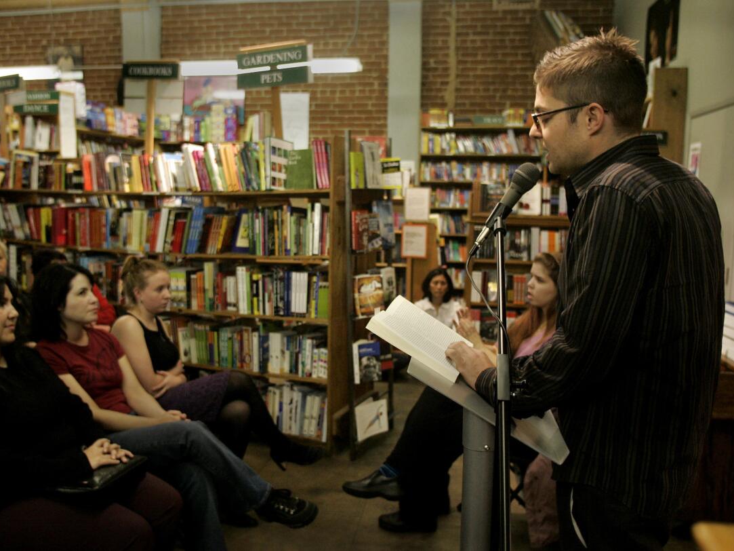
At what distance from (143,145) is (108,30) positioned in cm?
304

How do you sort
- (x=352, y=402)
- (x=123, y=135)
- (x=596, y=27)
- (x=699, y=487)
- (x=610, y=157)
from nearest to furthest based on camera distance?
(x=610, y=157)
(x=699, y=487)
(x=352, y=402)
(x=123, y=135)
(x=596, y=27)

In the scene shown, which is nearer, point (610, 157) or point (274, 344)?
point (610, 157)

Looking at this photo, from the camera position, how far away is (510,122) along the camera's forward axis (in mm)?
7513

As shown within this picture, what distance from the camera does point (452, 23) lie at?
8353 millimetres

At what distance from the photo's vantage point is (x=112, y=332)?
9.12ft

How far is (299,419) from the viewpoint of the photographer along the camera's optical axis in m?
3.71

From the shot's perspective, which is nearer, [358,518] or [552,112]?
[552,112]

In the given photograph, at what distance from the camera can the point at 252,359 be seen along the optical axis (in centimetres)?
380

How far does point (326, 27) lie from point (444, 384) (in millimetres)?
8323

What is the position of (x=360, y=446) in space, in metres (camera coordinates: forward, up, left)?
(3.73, -1.08, 0.04)

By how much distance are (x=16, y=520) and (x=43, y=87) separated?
32.1 feet

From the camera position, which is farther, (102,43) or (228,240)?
(102,43)

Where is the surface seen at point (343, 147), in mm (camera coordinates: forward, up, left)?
(3621, 784, 142)

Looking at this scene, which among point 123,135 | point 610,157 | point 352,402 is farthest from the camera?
point 123,135

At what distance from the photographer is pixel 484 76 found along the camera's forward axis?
8333mm

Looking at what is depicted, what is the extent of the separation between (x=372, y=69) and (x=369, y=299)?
5.71 metres

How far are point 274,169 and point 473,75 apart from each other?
554 cm

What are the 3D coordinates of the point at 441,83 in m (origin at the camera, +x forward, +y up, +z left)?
(8.41, 2.72, -1.06)

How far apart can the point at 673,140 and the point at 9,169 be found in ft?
19.5

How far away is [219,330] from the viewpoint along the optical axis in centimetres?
388

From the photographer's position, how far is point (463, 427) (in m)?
1.37

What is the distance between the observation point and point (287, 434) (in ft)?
12.3
